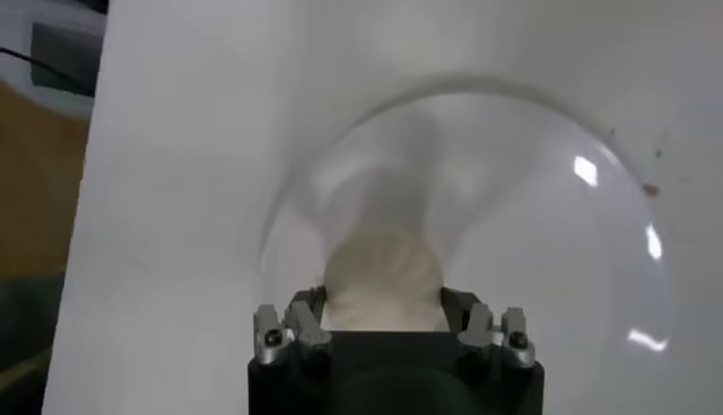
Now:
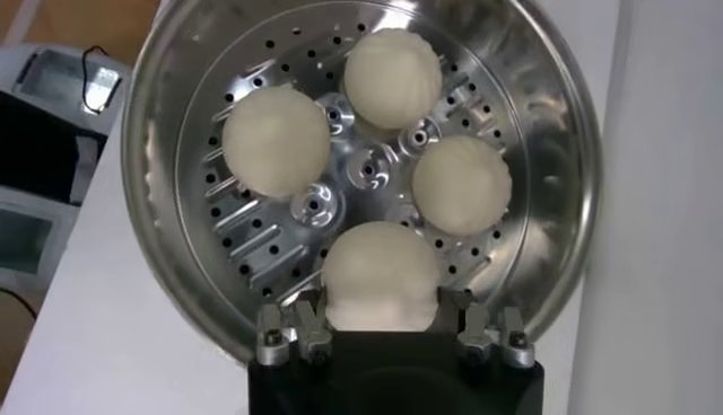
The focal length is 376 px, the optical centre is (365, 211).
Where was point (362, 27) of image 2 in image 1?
out of view
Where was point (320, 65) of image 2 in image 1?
out of view
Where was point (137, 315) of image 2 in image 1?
out of view
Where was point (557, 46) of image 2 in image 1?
out of view
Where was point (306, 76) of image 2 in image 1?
out of view
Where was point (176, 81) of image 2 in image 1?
out of view
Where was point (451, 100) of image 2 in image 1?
out of view
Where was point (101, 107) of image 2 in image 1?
out of view
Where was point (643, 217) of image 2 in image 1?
out of view
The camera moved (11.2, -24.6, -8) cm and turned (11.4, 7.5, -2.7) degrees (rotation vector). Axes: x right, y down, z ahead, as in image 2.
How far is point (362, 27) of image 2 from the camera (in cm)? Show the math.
Same point in image 1: out of view, so can't triangulate
Estimated depth ≈ 31.3 cm
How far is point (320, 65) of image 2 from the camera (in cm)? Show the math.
Same point in image 1: out of view, so can't triangulate
Estimated depth ≈ 30.0 cm
